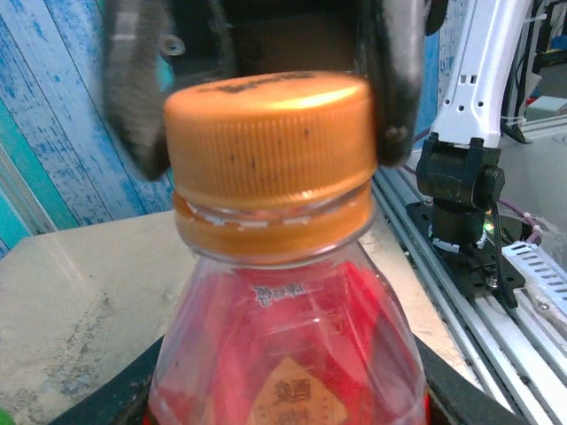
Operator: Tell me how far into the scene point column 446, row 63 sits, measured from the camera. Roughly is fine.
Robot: 0.63 m
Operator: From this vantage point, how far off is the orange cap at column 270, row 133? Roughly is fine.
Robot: 0.05 m
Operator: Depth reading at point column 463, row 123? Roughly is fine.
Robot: 0.36 m
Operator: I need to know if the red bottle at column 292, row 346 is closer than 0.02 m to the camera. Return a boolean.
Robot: false
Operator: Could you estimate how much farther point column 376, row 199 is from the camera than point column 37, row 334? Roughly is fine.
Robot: 0.13 m
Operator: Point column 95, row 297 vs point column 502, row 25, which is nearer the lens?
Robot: point column 502, row 25
